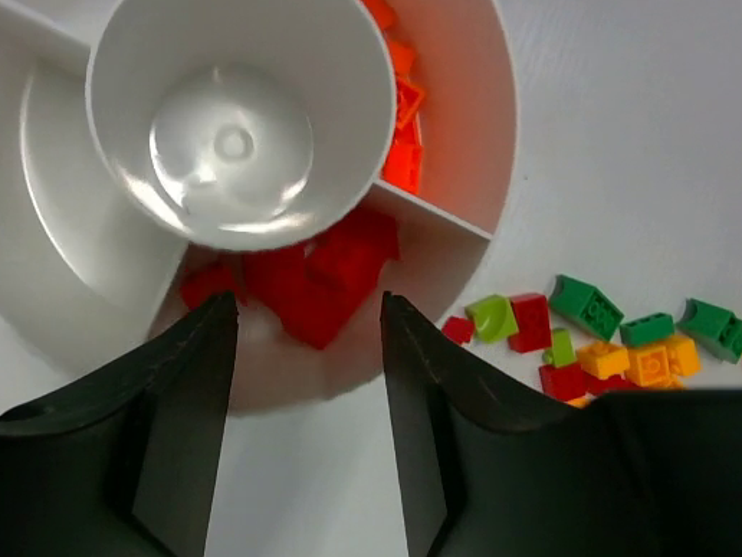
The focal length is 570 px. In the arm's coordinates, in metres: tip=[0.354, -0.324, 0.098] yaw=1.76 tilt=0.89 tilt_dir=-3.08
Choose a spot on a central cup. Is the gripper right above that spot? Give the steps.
Central cup: pixel (242, 100)
Spot straight below the gripper: (296, 297)
Offset right in the picture ≈ -0.016 m
Offset up in the picture ≈ 0.057 m
Picture right, in the arm's axes = (cos(yaw), sin(yaw)) = (cos(1.76), sin(1.76)) = (-0.188, 0.982)
Picture up, in the arm's axes = (-sin(yaw), cos(yaw)) = (-0.982, -0.188)
Move = offset right × picture right + offset up × picture up = -0.016 × (-0.188, 0.982) + 0.057 × (-0.982, -0.188) = (-0.053, -0.026) m
Target = tip + move = (0.354, -0.324) + (-0.053, -0.026) = (0.301, -0.350) m
Distance to move = √((-0.053)² + (-0.026)²) = 0.059 m
Lined up (within 0.02 m)? 0.059 ≥ 0.02, so no
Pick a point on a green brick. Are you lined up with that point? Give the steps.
Green brick: pixel (647, 330)
Spot straight below the gripper: (296, 297)
Offset right in the picture ≈ 0.170 m
Offset up in the picture ≈ -0.024 m
Picture right, in the arm's axes = (cos(yaw), sin(yaw)) = (cos(1.76), sin(1.76)) = (-0.188, 0.982)
Picture up, in the arm's axes = (-sin(yaw), cos(yaw)) = (-0.982, -0.188)
Move = offset right × picture right + offset up × picture up = 0.170 × (-0.188, 0.982) + (-0.024) × (-0.982, -0.188) = (-0.008, 0.171) m
Target = tip + move = (0.354, -0.324) + (-0.008, 0.171) = (0.346, -0.153) m
Distance to move = √((-0.008)² + 0.171²) = 0.171 m
Lined up (within 0.02 m)? 0.171 ≥ 0.02, so no
